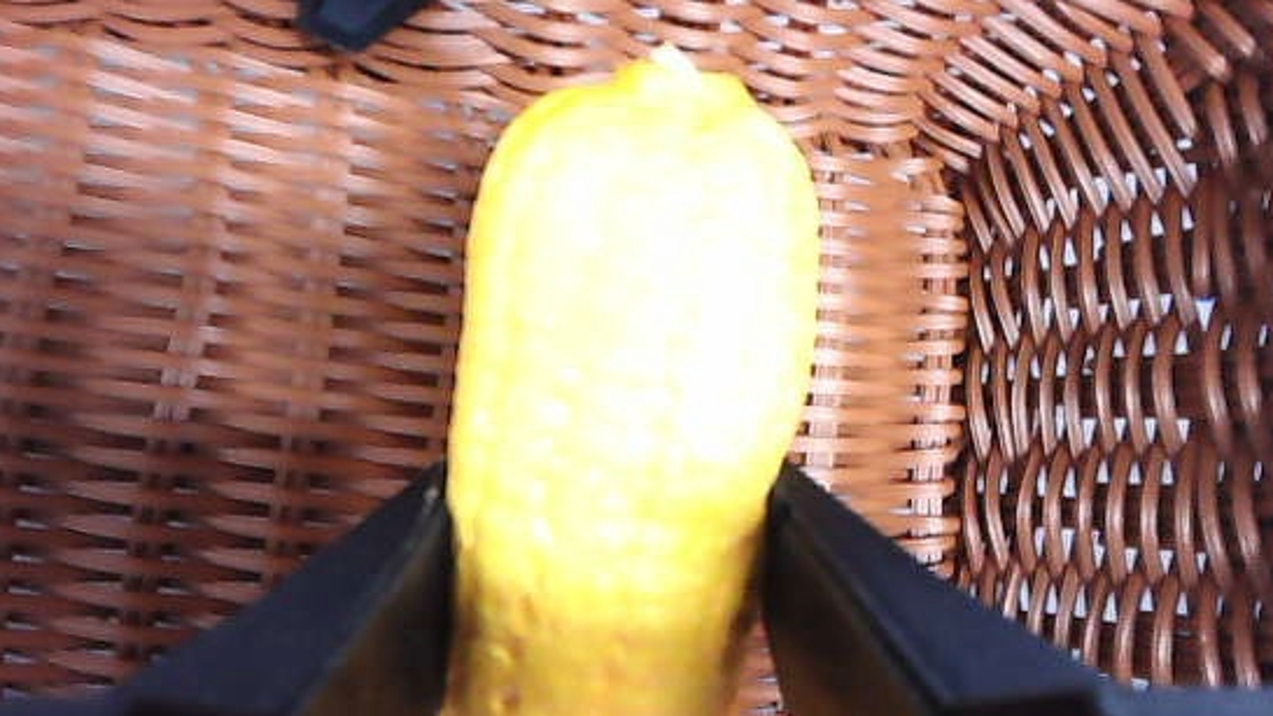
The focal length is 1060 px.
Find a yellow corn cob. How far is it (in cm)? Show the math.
Pixel: (644, 227)
Edges: (452, 433), (776, 464)
Span in the image = sqrt((776 - 452)^2 + (464 - 433)^2) = 325 px
True span: about 4.4 cm
Depth = focal length * true span / span in the image = 1060 * 4.4 / 325 = 14.4 cm
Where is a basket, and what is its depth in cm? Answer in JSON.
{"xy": [157, 227], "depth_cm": 19.0}
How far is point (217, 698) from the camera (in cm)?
9.5
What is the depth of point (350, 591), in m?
0.116
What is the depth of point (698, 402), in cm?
13.4
